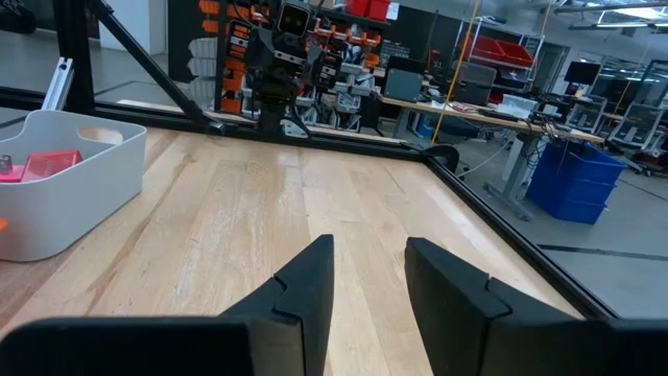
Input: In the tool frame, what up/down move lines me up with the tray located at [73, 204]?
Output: The up/down offset of the tray located at [73, 204] from the tool axis, in the end effector's frame, is 6.4 centimeters down.
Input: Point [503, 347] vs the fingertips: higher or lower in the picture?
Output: In the picture, point [503, 347] appears lower than the fingertips.
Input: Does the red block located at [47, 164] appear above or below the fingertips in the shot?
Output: The red block located at [47, 164] appears above the fingertips in the shot.
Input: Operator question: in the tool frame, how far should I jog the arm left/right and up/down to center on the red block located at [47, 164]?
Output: The alignment correction needed for the red block located at [47, 164] in the end effector's frame is 28.9 centimeters to the left and 3.6 centimeters down.
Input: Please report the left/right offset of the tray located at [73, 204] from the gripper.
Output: Probably 25.0 centimeters to the left.
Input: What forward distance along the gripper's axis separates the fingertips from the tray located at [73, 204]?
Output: Around 18.2 centimeters to go.
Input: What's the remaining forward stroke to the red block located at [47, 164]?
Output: The red block located at [47, 164] is 21.2 centimeters ahead.
